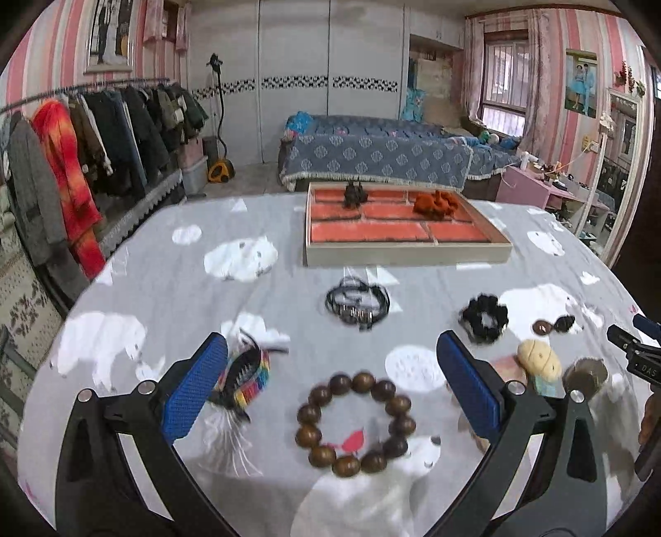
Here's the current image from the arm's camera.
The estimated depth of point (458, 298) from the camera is 1.0 feet.
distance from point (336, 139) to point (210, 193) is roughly 5.8 feet
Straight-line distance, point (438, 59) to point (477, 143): 6.0 feet.
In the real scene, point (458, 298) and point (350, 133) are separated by 8.6 feet, point to point.
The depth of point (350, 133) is 8.1 feet.
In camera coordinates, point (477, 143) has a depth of 7.4 feet.
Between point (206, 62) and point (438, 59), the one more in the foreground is point (206, 62).
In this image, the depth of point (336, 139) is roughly 4.7 feet.
